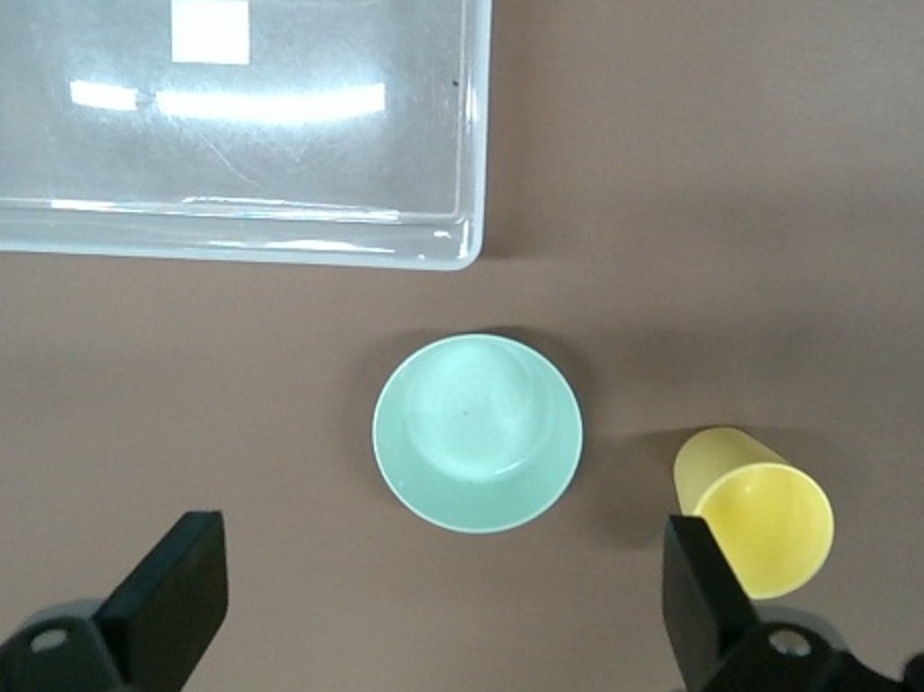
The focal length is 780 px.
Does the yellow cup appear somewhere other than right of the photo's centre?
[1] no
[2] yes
1
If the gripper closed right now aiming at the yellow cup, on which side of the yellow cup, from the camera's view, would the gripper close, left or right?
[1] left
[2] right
1
